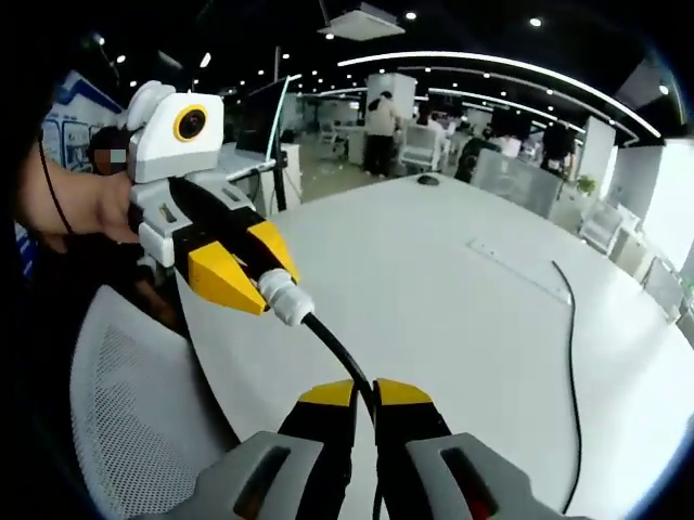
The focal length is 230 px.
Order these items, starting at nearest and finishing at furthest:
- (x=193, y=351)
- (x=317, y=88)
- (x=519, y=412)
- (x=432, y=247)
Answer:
(x=519, y=412) < (x=193, y=351) < (x=432, y=247) < (x=317, y=88)

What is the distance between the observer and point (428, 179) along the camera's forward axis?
89.0 cm

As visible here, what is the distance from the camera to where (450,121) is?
2849 millimetres

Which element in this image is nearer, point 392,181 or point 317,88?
point 392,181

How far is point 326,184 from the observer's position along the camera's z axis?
9.839ft

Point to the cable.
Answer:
(338, 351)

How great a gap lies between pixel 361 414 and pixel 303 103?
5871mm

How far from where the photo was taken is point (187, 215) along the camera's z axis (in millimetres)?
125

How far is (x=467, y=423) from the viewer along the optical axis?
0.202 meters

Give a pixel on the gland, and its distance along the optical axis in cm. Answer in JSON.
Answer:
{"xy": [284, 298], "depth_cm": 10.8}

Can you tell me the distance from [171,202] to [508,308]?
483 millimetres

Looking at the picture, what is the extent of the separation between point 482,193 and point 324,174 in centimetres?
293.8

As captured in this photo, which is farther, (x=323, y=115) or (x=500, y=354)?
(x=323, y=115)

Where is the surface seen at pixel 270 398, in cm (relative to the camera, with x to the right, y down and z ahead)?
(-10.3, 15.2, 22.6)

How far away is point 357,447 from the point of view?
0.187 m

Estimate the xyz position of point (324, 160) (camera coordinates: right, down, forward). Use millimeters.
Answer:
(-654, -2155, 4171)

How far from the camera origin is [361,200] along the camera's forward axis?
0.698m

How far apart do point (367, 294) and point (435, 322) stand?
0.391 feet

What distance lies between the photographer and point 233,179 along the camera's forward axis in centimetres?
47.2
